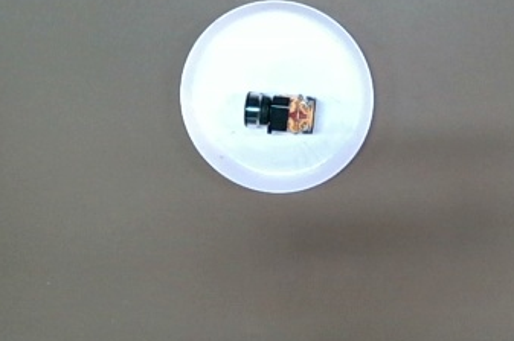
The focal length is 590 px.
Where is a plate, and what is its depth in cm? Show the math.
Location: (273, 47)
Opposite edges: (180, 96), (372, 96)
Span in pixels = 372 - 180 = 192 px
True span ~ 18.6 cm
Distance = focal length * true span / span in pixels = 590 * 18.6 / 192 = 57.2 cm
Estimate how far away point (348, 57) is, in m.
0.561
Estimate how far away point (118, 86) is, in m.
0.582
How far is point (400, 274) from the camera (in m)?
0.618
